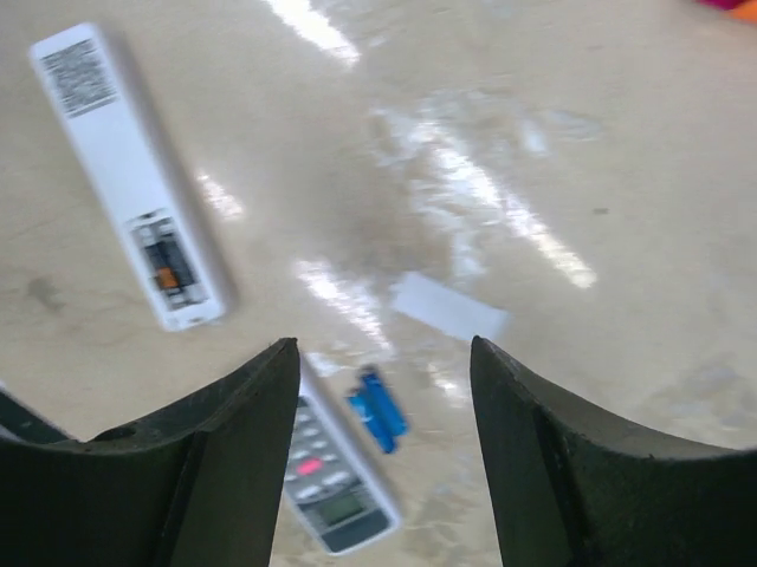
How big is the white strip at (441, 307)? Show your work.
Actual span: about 6.4 cm
Opposite edges: (395, 287), (499, 333)
Span in the image = sqrt((499 - 395)^2 + (333 - 287)^2) = 114 px
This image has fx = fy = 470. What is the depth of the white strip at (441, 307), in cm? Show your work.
Depth = focal length * actual span / span in the image = 470 * 6.4 / 114 = 26.4 cm
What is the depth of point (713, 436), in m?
0.277
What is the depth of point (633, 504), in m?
0.053
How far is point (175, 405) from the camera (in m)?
0.090
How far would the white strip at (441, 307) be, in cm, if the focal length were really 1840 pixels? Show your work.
Depth = focal length * actual span / span in the image = 1840 * 6.4 / 114 = 103.3 cm
